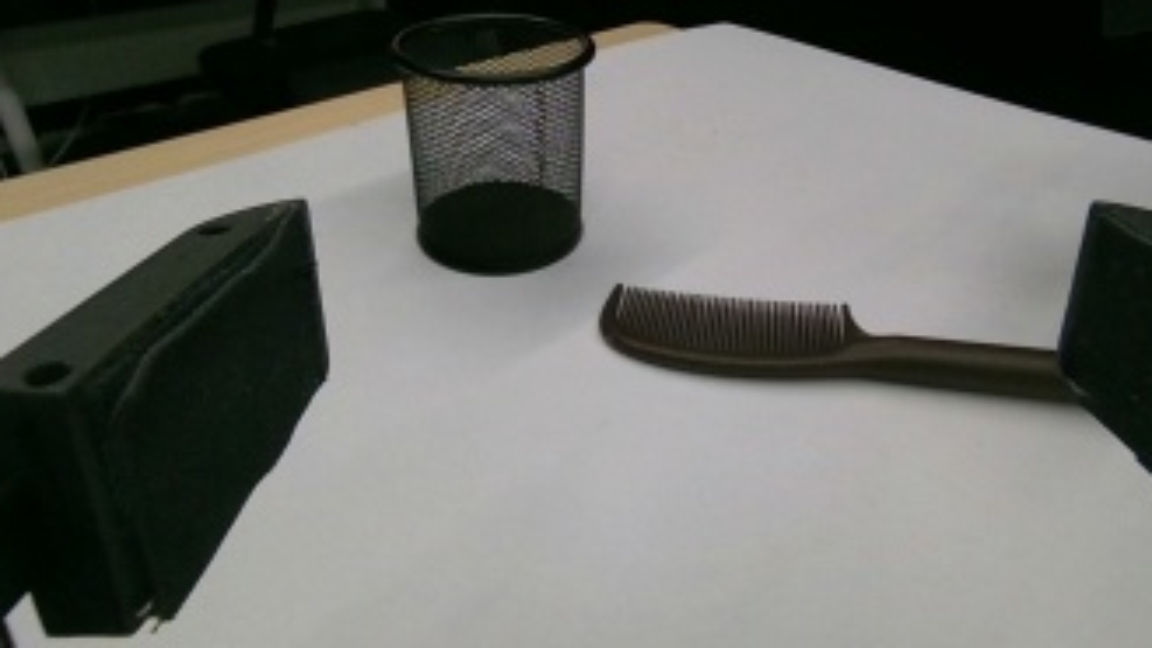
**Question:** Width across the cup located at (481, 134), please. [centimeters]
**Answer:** The cup located at (481, 134): about 7.6 cm.

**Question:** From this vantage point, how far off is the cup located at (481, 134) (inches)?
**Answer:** Its depth is about 12.6 in.

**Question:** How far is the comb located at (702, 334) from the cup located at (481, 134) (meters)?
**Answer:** Approximately 0.125 m.

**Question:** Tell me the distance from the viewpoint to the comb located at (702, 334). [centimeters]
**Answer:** The comb located at (702, 334) sits about 32.0 cm away.

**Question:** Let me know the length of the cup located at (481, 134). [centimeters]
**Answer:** close to 12.5 cm

